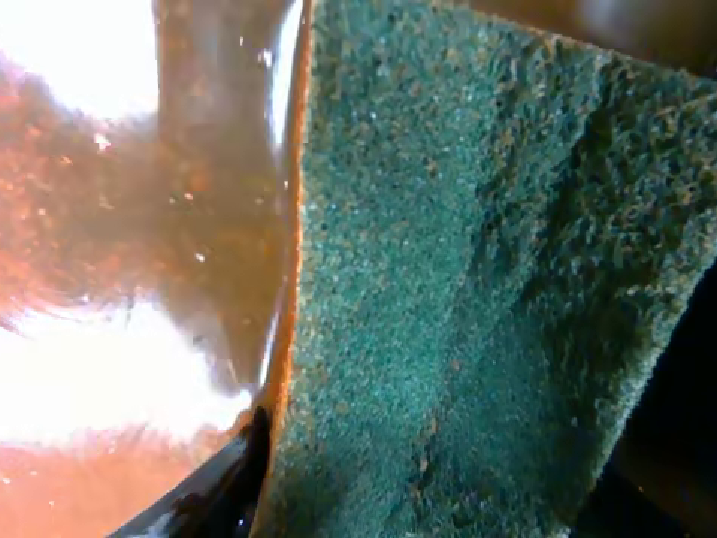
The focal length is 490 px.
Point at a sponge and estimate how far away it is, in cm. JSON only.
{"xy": [498, 269], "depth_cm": 6.7}
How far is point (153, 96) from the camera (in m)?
0.071
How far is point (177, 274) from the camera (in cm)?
8.1
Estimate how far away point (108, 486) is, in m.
0.095
